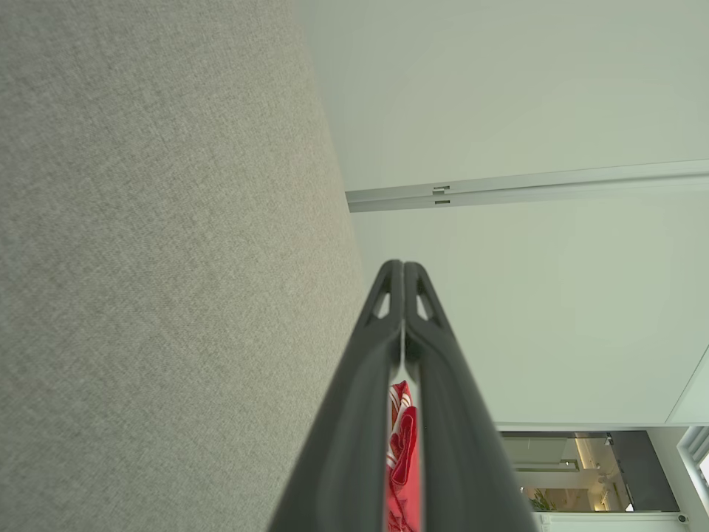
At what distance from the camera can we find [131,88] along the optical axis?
15.4 centimetres

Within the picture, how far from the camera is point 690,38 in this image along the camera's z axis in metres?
0.514

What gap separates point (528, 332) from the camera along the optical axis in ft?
3.310

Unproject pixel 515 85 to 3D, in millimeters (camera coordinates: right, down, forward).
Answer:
(290, -327, 613)

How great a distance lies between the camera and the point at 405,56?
24.44 inches

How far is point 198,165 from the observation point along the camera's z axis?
0.627 ft

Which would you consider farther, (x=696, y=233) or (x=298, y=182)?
(x=696, y=233)

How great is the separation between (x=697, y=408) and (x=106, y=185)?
169.3 centimetres

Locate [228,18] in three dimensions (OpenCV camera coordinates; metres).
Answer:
(-0.076, -0.149, 0.216)

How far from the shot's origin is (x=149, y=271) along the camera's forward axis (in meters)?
0.165

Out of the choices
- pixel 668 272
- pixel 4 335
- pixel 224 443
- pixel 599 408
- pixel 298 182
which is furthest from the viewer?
pixel 599 408

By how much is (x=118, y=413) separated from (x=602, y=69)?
2.565 feet

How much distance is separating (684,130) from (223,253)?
0.838 m

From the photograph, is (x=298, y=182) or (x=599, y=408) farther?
(x=599, y=408)

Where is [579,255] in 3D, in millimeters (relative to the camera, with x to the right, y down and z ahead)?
(544, -26, 821)

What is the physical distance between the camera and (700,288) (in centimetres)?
81.3

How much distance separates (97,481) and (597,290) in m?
1.032

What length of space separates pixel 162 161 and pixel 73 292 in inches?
2.69

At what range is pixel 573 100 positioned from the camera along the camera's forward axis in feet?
1.995

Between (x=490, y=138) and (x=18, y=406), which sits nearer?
(x=18, y=406)

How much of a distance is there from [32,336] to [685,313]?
124.5cm

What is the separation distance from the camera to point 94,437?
0.483 ft

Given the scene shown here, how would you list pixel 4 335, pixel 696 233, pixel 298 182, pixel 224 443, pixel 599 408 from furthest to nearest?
1. pixel 599 408
2. pixel 696 233
3. pixel 298 182
4. pixel 224 443
5. pixel 4 335
